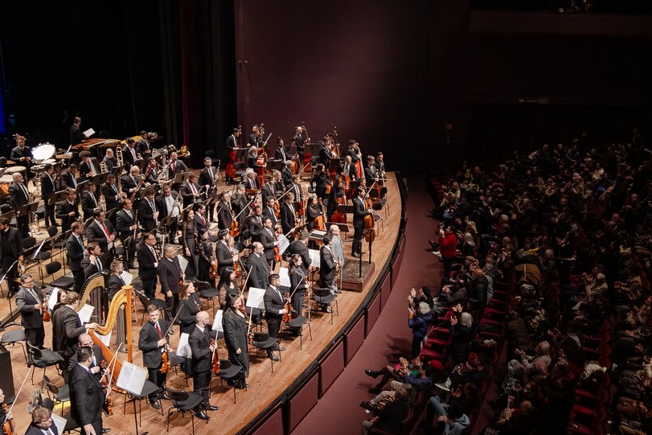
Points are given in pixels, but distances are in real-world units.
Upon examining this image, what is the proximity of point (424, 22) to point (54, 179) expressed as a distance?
11.6m

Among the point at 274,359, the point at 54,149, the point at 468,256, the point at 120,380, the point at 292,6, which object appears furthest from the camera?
the point at 292,6

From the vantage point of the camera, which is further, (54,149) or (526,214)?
(54,149)

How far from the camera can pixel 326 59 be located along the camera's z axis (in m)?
21.4

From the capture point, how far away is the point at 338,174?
16.1 m

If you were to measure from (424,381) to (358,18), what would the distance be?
1445 cm

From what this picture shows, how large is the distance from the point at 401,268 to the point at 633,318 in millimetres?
6008

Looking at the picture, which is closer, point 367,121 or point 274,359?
point 274,359

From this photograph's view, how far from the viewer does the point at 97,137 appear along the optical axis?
66.0 feet

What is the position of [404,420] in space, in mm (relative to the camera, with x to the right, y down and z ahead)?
(947, 2416, 8545)

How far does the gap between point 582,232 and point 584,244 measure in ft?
1.82

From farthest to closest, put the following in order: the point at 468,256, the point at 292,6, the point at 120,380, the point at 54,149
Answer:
the point at 292,6 → the point at 54,149 → the point at 468,256 → the point at 120,380

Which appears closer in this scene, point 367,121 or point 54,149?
point 54,149

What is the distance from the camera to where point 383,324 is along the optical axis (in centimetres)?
1242

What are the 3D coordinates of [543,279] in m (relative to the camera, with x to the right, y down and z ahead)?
(3.48, 0.99, 11.22)

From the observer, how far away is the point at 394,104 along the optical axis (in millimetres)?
21608

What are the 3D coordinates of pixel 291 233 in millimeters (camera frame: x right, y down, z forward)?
(-591, 276, 12437)

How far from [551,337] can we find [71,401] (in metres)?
5.74

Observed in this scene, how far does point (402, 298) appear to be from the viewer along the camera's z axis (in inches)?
530

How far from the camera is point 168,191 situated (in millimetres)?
12846

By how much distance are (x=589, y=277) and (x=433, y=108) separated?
11697mm

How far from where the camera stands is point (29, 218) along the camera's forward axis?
13.5 m

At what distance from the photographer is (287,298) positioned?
1042cm
